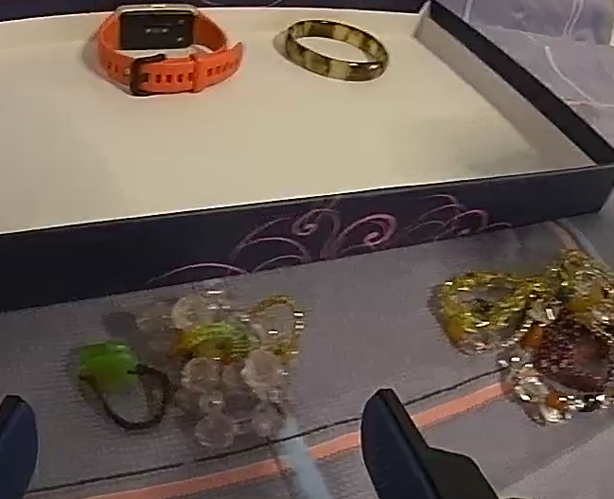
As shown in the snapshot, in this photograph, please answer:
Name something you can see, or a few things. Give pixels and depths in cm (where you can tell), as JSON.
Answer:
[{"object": "green hair tie", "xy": [117, 376]}, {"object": "tray", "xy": [41, 276], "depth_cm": 15.5}]

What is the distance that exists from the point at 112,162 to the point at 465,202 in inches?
5.43

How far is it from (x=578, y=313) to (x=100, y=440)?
0.575 ft

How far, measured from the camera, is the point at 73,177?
20.7 cm

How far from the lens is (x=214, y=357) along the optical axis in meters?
0.144

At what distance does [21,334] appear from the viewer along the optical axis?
0.507 feet

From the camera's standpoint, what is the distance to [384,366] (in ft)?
0.587

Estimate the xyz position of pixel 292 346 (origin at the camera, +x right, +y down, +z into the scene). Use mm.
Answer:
(-4, 29, 172)

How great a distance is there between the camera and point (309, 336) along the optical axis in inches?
7.12

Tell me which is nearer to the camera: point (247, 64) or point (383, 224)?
point (383, 224)

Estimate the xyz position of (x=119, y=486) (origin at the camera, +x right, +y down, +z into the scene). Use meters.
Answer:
(-0.045, 0.059, 0.131)

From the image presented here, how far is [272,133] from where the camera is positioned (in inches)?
10.11

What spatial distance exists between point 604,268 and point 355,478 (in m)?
0.164

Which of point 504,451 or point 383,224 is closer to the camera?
point 504,451

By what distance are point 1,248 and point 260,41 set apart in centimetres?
22.4

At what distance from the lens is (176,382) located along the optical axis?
157 millimetres

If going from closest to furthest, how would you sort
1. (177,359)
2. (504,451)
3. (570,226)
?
(177,359) < (504,451) < (570,226)

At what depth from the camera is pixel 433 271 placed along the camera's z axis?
21.7 centimetres
